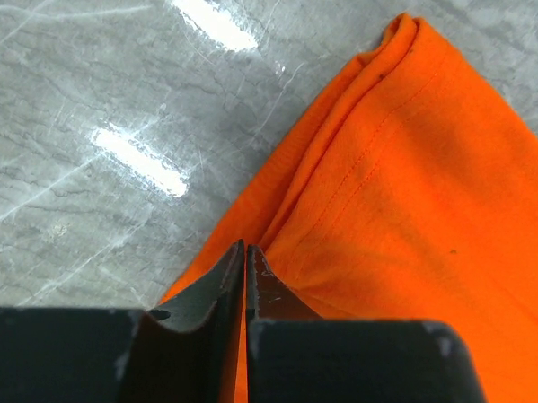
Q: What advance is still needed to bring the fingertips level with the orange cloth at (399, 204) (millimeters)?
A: 21 millimeters from the fingertips.
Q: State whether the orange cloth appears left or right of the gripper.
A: Right, as far as I can tell.
